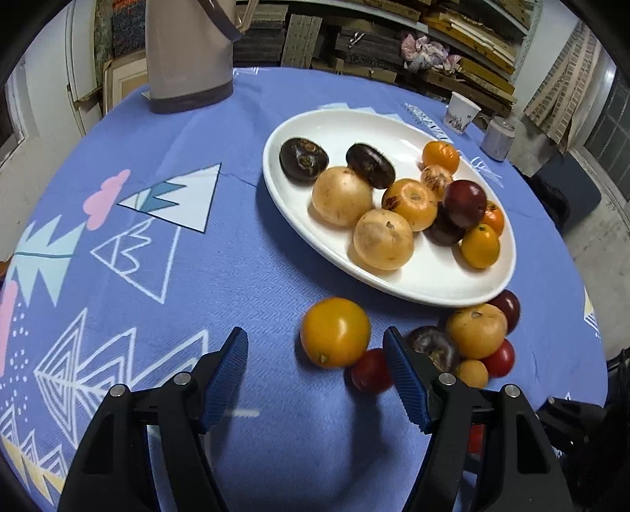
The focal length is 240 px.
Q: Which of the yellow-orange fruit seen at (x=334, y=333) or the paper cup does not have the other one to its left, from the camera's view?
A: the yellow-orange fruit
Q: If this shot were printed on clear film and looked at from the back, would the small red tomato seen at (x=369, y=375) appear on the right or left of the tan fruit seen at (x=476, y=331)?
A: right
Q: To decrease the gap between the dark fruit seen at (x=431, y=348) and the yellow-orange fruit seen at (x=334, y=333) by moving only the dark fruit seen at (x=431, y=348), do I sweep it left or right in the image?
A: left
Q: If they were exactly equal in size, which would fill more of the frame: the paper cup or the tan fruit seen at (x=476, y=331)?
A: the tan fruit
Q: Trimming a strip off just one side edge, which side, left or right, would you crop to cut out the tan fruit seen at (x=476, y=331) but keep the small red tomato seen at (x=369, y=375)?
A: right
Q: Would a gripper entering from the left border of the photo reach the paper cup sooner than one entering from the right border?
A: no
